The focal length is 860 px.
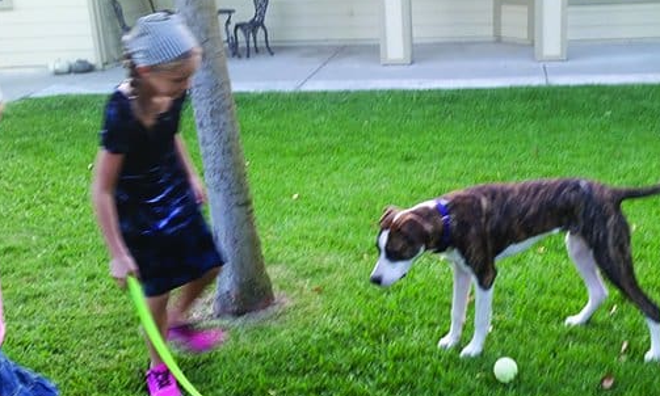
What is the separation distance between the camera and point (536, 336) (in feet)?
13.5

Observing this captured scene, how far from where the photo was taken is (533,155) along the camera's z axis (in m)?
7.15

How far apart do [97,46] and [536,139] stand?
769cm

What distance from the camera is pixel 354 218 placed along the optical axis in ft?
19.5

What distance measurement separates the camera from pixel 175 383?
3.77 meters

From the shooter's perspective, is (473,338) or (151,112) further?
(473,338)

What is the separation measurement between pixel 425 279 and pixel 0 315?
2778 mm

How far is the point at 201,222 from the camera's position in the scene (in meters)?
3.69

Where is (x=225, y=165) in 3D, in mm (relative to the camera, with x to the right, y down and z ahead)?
(-521, -160, 4310)

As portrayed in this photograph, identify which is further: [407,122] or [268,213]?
[407,122]

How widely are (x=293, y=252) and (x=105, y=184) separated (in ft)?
7.51

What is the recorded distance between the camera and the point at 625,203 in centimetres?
595

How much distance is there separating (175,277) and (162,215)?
11.0 inches

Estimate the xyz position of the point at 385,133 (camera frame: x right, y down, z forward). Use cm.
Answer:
(53, -62, 825)

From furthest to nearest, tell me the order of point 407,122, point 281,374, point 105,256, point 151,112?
point 407,122
point 105,256
point 281,374
point 151,112

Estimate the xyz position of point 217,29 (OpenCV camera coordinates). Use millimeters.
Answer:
(-550, -824, 4242)

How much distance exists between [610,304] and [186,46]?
2.56 meters

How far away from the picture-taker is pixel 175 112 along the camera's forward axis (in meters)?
3.44

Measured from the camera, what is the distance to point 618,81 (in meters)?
9.96

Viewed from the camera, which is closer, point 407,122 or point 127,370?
point 127,370

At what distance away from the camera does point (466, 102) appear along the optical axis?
9311mm

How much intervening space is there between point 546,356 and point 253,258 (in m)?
1.56

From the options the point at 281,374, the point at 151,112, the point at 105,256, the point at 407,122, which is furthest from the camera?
the point at 407,122
